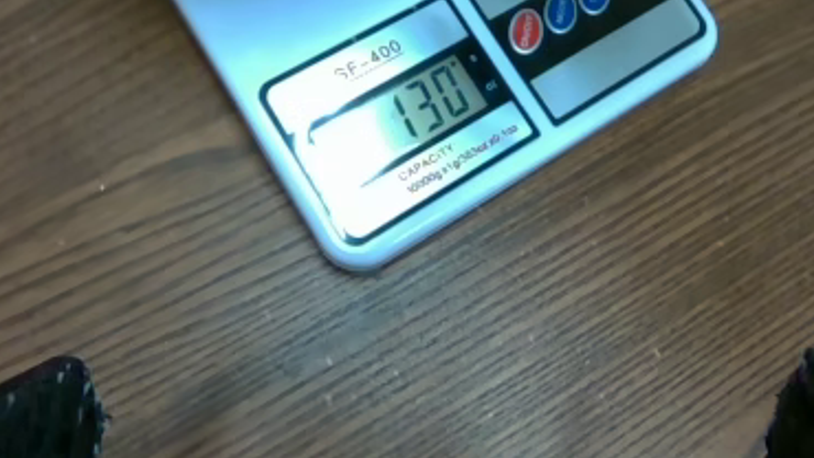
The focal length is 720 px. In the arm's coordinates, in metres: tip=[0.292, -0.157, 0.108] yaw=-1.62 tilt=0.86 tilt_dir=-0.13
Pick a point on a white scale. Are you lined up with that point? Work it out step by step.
White scale: pixel (401, 80)
Where the gripper would land, going straight down: (406, 424)
Error right in the image ≈ -0.006 m
Error up in the image ≈ 0.098 m
Image right, in the arm's axes = (cos(yaw), sin(yaw)) = (cos(-1.62), sin(-1.62)) = (-0.049, -0.999)
Image up, in the arm's axes = (-sin(yaw), cos(yaw)) = (0.999, -0.049)
Move = error right × image right + error up × image up = -0.006 × (-0.049, -0.999) + 0.098 × (0.999, -0.049) = (0.098, 0.001) m
New position = tip + move = (0.292, -0.157) + (0.098, 0.001) = (0.390, -0.156) m
Length of the move = √(0.098² + 0.001²) = 0.098 m
Lined up (within 0.02 m)? 0.098 ≥ 0.02, so no
